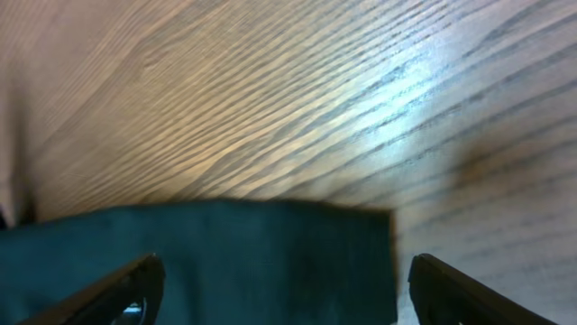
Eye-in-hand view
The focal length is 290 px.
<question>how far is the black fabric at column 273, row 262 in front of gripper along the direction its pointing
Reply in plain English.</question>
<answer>The forward distance from the fingertips along the tool axis to the black fabric at column 273, row 262 is 2.3in.</answer>
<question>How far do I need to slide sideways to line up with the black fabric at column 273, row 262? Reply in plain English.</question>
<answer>I need to move sideways to line up with the black fabric at column 273, row 262, and the move is 0.3in left.</answer>
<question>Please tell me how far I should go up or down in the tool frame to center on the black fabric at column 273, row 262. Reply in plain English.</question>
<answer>For the arm to point straight at the black fabric at column 273, row 262, its up/down shift in the end effector's frame is 2.1in down.</answer>
